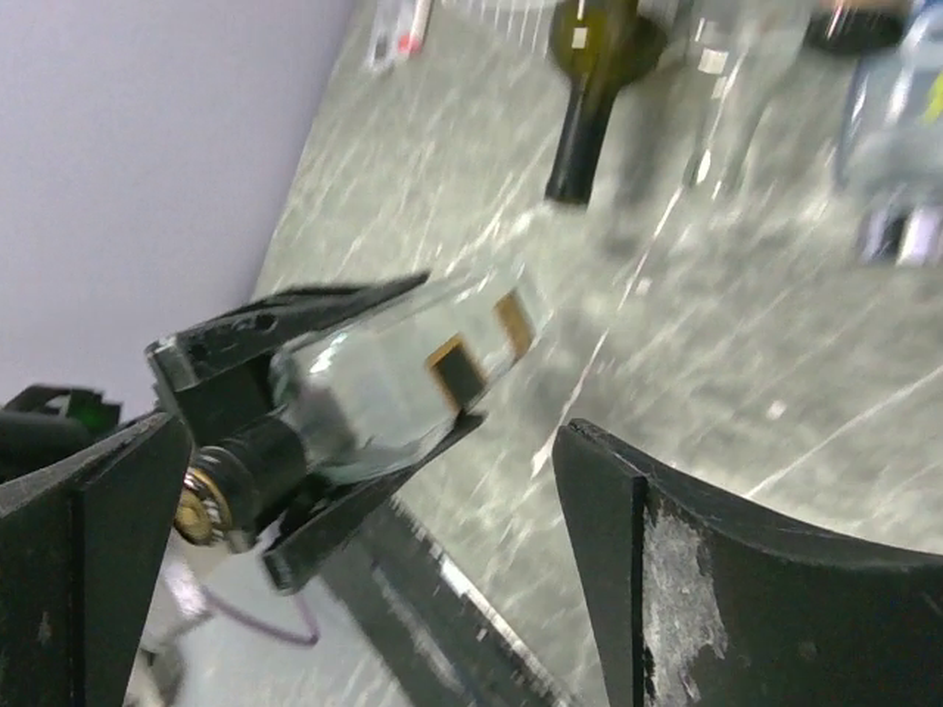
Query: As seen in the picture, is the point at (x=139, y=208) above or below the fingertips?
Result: above
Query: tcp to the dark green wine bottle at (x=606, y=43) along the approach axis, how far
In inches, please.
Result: 12.3 inches
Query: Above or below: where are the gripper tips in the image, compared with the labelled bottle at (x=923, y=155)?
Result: below
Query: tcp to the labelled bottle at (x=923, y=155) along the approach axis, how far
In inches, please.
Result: 5.6 inches
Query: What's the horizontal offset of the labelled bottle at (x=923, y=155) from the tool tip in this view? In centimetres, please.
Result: 21.8 centimetres to the right
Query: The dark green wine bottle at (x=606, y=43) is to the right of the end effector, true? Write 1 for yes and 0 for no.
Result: 1
